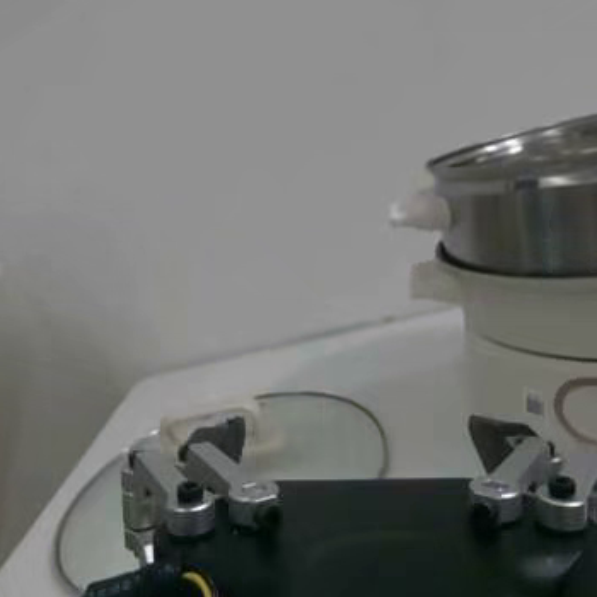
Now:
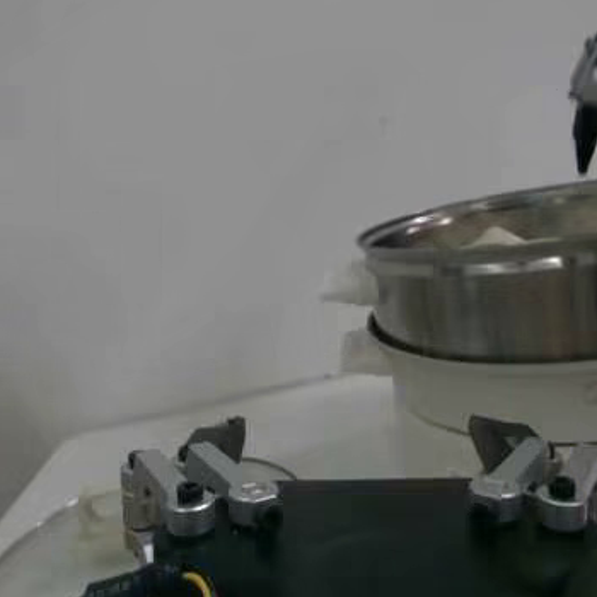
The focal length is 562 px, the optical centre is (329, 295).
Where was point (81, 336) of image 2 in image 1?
[151, 282]
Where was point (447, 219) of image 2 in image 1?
[519, 147]
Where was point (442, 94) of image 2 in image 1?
[507, 20]
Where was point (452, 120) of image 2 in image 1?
[518, 47]
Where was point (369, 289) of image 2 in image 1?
[439, 213]
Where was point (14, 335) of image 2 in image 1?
[90, 282]
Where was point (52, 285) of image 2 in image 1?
[122, 233]
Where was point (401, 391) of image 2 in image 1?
[472, 317]
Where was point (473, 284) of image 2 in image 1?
[548, 196]
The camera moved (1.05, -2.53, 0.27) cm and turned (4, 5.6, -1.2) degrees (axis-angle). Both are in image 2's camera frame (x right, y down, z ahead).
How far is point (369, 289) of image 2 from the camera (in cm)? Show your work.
In image 1: (439, 213)
Lens distortion: small
Corrected for the turn = (439, 213) rotated by (-4, -5.6, 1.2) degrees = (383, 255)
Parallax in y = 255 − 289 = -34 px
Pixels from centre = 255 − 295 = -40 px
Depth = (focal length × move down − pixels from centre × move ahead) ÷ parallax = (562 × (-2.53) − (-40) × 0.27) ÷ (-34) = (-1421.86 − (-10.8)) ÷ (-34) = -1411.06 ÷ (-34) = 41.5 cm
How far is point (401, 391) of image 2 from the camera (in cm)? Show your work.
In image 1: (472, 317)
Lens distortion: small
Corrected for the turn = (472, 317) rotated by (-4, -5.6, 1.2) degrees = (414, 358)
Parallax in y = 358 − 391 = -33 px
Pixels from centre = 358 − 295 = 63 px
Depth = (focal length × move down − pixels from centre × move ahead) ÷ parallax = (562 × (-2.53) − 63 × 0.27) ÷ (-33) = (-1421.86 − 17.01) ÷ (-33) = -1438.87 ÷ (-33) = 43.6 cm
